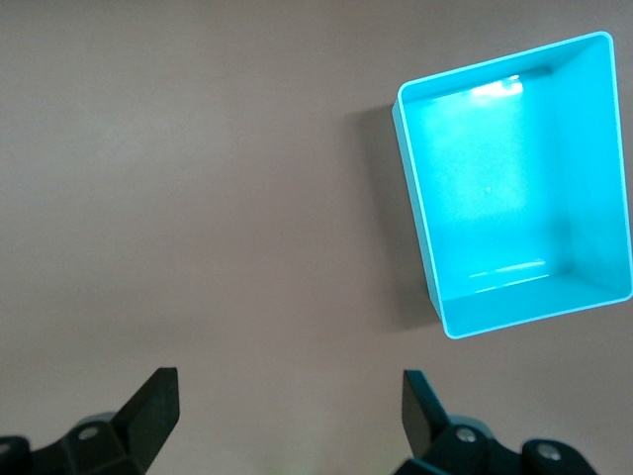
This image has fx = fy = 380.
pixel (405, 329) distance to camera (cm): 59.6
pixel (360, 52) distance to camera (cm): 51.9
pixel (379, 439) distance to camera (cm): 63.5
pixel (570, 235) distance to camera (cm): 55.8
